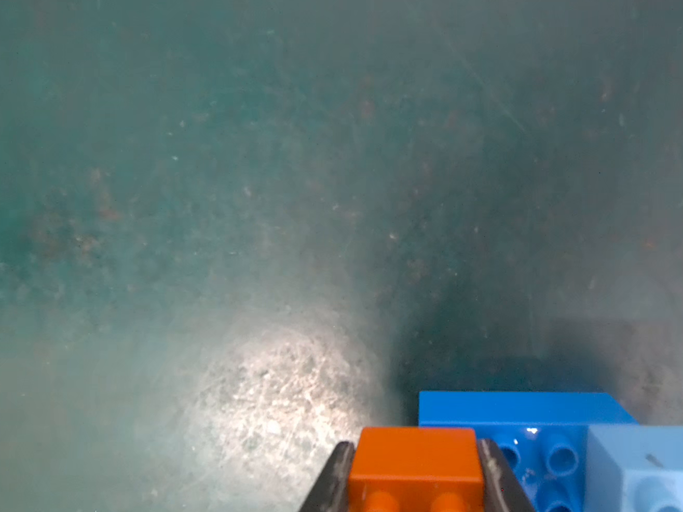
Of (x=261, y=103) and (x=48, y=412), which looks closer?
(x=261, y=103)

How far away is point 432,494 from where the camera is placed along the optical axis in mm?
69

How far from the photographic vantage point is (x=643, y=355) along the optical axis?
10.0 cm

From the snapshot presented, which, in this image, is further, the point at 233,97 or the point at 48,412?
the point at 48,412

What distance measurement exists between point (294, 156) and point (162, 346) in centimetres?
7.8

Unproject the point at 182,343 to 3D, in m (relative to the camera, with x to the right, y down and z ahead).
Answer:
(-0.054, 0.029, 0.133)

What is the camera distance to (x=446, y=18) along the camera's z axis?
105 millimetres

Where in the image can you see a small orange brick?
(415,478)

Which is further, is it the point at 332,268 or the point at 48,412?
the point at 48,412

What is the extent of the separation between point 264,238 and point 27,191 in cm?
8.1

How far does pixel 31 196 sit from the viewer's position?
0.139 metres

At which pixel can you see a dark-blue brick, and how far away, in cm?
[521,411], 9.4 cm

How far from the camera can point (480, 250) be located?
10.9 cm

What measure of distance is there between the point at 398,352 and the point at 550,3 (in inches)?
4.45

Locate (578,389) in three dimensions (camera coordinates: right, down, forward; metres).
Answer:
(0.081, 0.043, 0.106)

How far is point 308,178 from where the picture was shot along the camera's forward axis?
11.9 centimetres

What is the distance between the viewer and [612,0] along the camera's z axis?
95 millimetres

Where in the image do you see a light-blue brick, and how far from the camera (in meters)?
(671, 478), 0.066 meters

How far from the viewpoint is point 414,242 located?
0.372 ft

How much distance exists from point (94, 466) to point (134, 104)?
0.400ft
